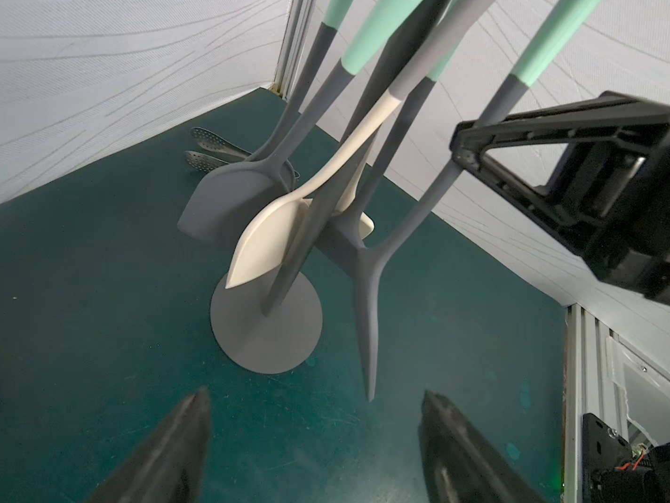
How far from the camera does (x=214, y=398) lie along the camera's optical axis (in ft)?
1.053

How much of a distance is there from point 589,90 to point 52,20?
64.1 cm

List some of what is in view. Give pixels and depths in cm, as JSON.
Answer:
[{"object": "cream spoon-shaped utensil", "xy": [275, 239], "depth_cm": 26.4}, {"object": "flat grey turner", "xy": [223, 199], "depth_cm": 25.4}, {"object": "dark grey kitchen utensil rack", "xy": [267, 336], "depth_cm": 37.1}]

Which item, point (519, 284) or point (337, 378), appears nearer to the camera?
point (337, 378)

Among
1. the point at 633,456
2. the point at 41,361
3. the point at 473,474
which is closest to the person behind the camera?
the point at 473,474

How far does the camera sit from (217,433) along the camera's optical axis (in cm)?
30.8

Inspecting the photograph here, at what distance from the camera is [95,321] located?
12.25 inches

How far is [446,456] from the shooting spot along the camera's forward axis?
0.262 feet

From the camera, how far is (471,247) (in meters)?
0.608

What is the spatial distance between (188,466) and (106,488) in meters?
0.024

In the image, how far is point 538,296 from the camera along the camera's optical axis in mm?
604

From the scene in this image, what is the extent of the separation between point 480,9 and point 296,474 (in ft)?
1.191

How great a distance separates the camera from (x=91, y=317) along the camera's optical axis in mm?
312

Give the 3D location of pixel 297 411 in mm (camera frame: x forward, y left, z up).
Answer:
(346, 42, -160)

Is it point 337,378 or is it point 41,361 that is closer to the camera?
point 41,361

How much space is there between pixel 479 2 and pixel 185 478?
0.178m

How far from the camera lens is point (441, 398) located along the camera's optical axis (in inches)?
3.60

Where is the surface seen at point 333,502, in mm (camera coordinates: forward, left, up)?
(318, 3, -226)
